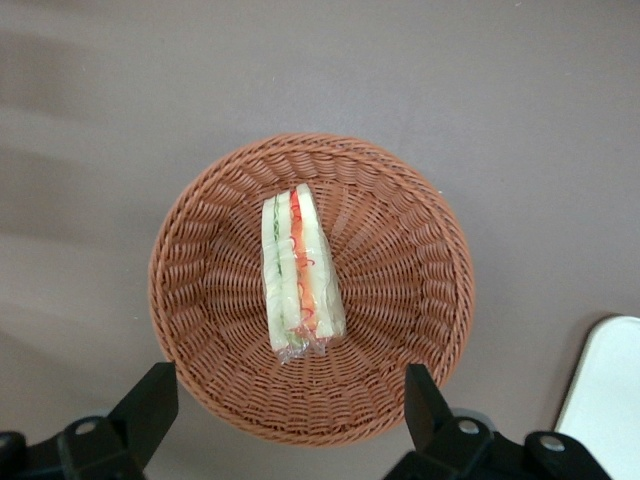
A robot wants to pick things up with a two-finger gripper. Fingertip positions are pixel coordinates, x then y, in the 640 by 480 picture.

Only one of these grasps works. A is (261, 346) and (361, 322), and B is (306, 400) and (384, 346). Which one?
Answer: A

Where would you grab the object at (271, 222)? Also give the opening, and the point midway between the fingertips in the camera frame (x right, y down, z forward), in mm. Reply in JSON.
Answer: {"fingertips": [[254, 313], [345, 279]], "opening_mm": 76, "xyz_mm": [-18, 40, 298]}

